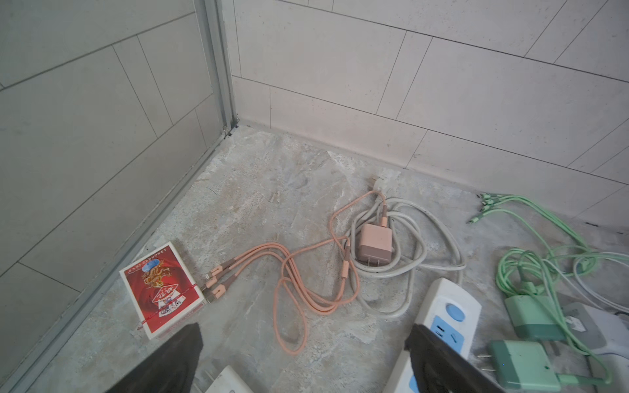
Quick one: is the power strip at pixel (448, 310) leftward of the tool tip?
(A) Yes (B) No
B

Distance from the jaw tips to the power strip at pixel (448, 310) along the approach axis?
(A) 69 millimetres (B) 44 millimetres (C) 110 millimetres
C

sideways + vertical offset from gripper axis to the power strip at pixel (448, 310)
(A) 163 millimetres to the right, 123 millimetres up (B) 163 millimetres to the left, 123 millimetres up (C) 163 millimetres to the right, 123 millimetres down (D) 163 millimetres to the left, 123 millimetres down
C

